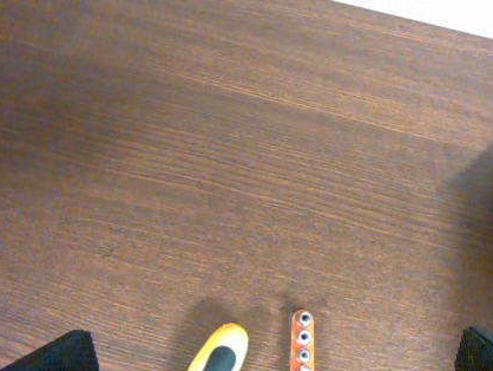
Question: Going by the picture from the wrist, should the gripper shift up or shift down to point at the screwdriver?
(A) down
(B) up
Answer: (A)

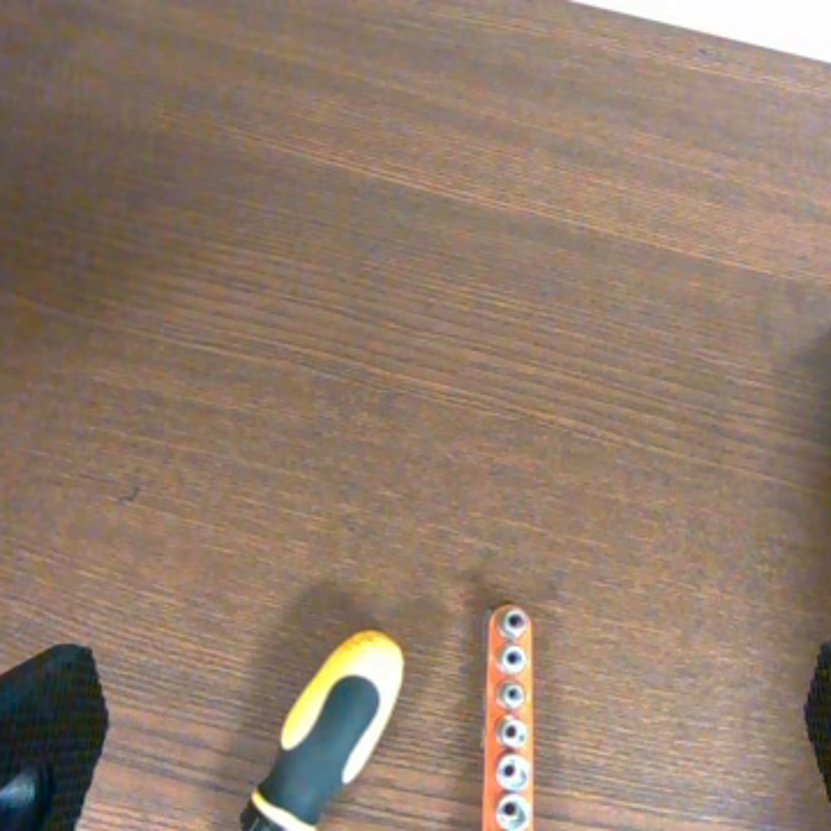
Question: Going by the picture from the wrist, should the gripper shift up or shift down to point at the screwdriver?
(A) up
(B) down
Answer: (B)

